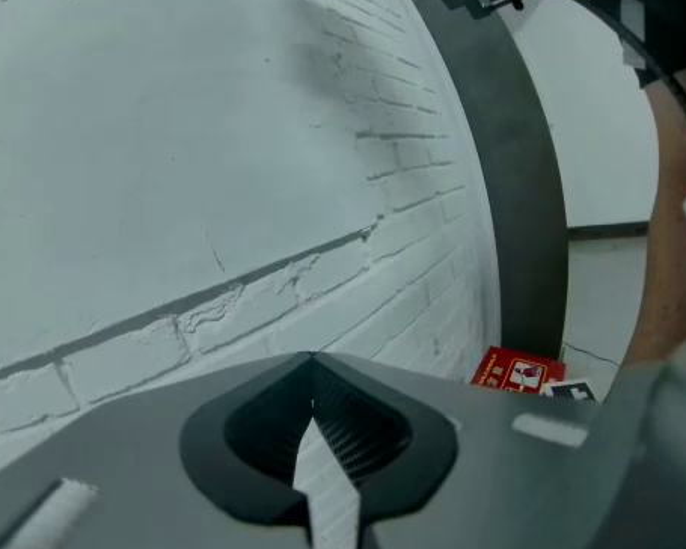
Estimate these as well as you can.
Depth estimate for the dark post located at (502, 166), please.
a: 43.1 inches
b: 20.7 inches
b
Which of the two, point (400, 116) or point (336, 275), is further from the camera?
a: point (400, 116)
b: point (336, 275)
a
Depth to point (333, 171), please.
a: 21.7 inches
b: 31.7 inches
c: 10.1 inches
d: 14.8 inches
c
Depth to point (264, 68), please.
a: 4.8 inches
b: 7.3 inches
b
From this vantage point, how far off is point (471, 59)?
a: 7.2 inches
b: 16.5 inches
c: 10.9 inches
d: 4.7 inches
b
